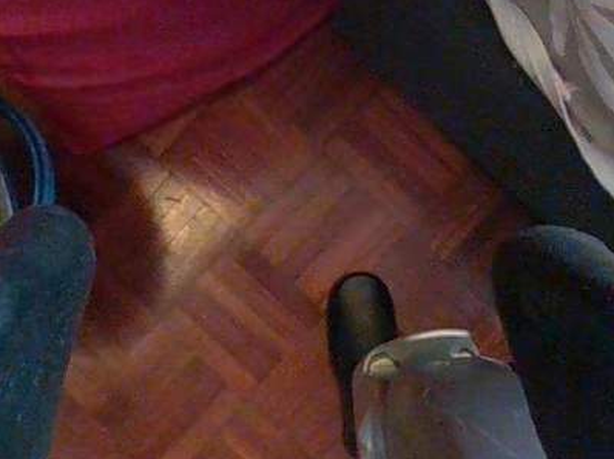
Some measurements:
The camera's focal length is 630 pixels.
<question>What's the 3D distance the spot at pixel column 583, row 30 to the spot at pixel column 603, row 365?</question>
<answer>351 mm.</answer>
<question>What's the 3D distance the spot at pixel column 608, row 165 to the spot at pixel column 531, row 93?</question>
<answer>73 mm.</answer>
<question>What's the 3D distance the spot at pixel column 446, row 296 to the spot at pixel column 104, row 34?</question>
<answer>423 mm.</answer>
<question>Depth order question: does the spot at pixel column 608, row 165 come after the spot at pixel column 583, row 30 going away from the camera?</question>
<answer>Yes.</answer>
<question>The spot at pixel column 446, row 296 — depth?</question>
<answer>660 mm.</answer>
<question>Work out whether the spot at pixel column 176, row 170 or the spot at pixel column 531, row 93 is the more distant one.</question>
<answer>The spot at pixel column 176, row 170.</answer>
